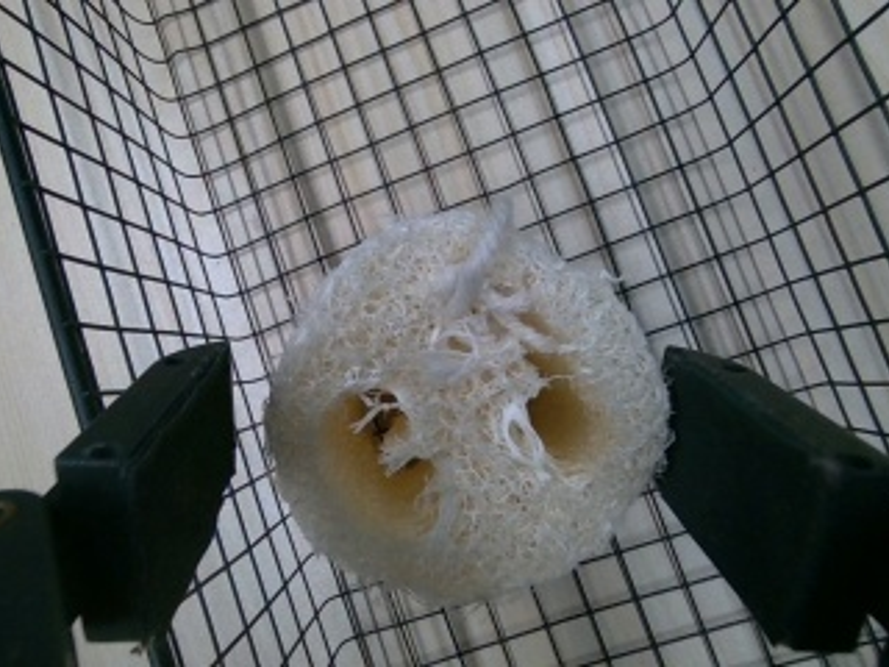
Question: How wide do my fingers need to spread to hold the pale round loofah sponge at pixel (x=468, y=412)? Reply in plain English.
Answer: Width-wise, the pale round loofah sponge at pixel (x=468, y=412) comes in at 1.9 inches.

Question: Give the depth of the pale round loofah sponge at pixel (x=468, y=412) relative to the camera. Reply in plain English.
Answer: In camera coordinates, the pale round loofah sponge at pixel (x=468, y=412) has a depth of 3.0 inches.

